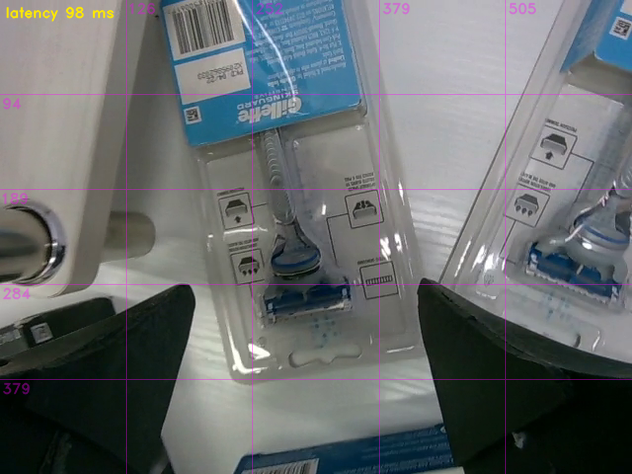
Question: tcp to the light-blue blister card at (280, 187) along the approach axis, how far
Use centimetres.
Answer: 5.5 centimeters.

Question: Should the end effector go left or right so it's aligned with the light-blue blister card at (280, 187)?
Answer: Left.

